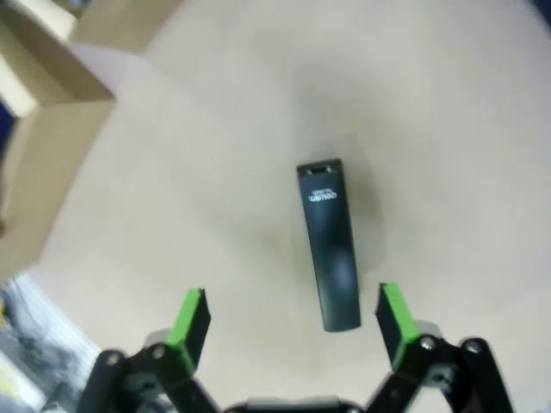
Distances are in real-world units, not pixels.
* **pixel (96, 321)–pixel (385, 235) distance:** 32.9 cm
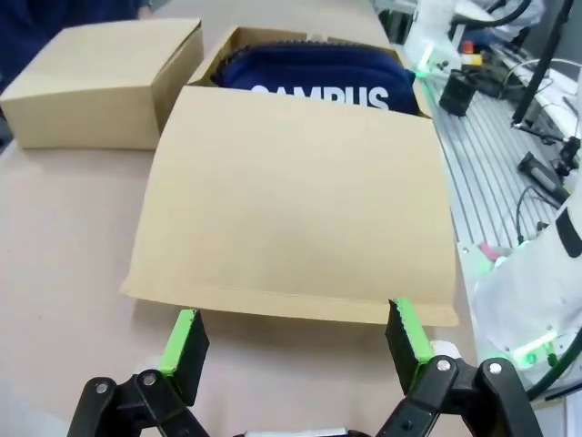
* **pixel (25, 378)–pixel (454, 188) distance:** 67.9 cm
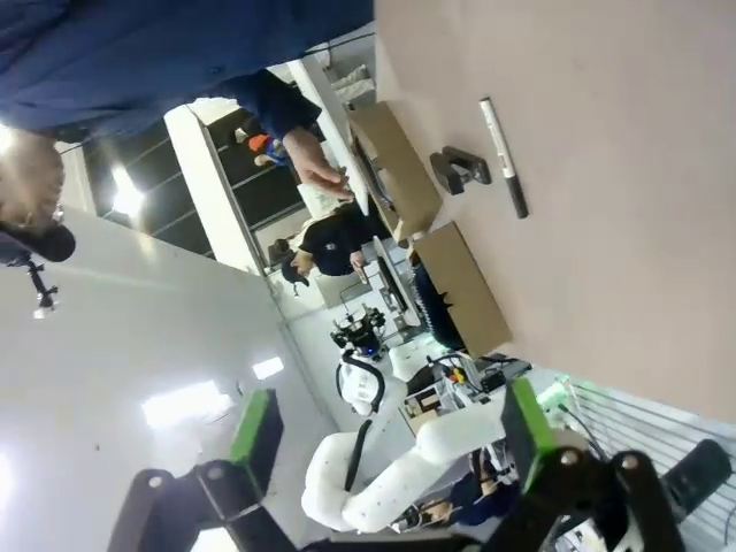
* **pixel (460, 101)–pixel (106, 415) distance:** 254.2 cm
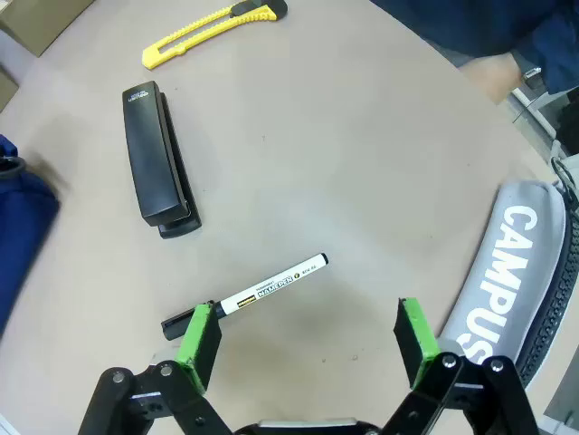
* **pixel (262, 316)–pixel (114, 289) distance:** 12.3 cm
